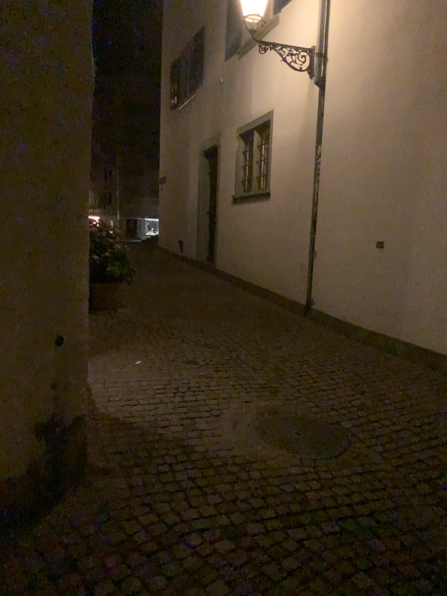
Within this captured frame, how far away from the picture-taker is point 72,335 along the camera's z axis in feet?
8.60

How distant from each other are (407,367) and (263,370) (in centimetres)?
145

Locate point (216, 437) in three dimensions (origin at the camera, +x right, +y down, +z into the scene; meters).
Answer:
(-0.04, 1.04, 3.51)

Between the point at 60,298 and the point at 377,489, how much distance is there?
215 cm

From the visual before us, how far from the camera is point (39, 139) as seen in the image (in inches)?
93.0

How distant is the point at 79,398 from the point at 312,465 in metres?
1.54

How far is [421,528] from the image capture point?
2629 millimetres

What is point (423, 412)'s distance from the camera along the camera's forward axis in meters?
4.02

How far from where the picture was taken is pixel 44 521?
2471 millimetres

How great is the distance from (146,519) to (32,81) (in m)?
2.21

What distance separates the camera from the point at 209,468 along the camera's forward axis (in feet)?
10.1

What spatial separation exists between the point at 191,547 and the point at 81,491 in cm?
75

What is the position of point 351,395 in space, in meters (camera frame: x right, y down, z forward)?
(1.14, 0.92, 4.39)

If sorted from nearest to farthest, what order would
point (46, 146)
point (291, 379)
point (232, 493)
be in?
1. point (46, 146)
2. point (232, 493)
3. point (291, 379)

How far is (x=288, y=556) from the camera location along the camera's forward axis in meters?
2.32

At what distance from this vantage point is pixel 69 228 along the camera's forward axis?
8.28 ft

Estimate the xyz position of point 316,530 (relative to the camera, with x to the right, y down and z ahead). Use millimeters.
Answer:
(479, 1220, 2527)

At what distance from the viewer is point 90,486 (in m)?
2.78

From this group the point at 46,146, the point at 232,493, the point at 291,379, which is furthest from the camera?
the point at 291,379

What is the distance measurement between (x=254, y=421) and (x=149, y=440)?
0.88 meters

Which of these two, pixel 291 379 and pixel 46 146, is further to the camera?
pixel 291 379

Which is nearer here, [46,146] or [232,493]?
[46,146]
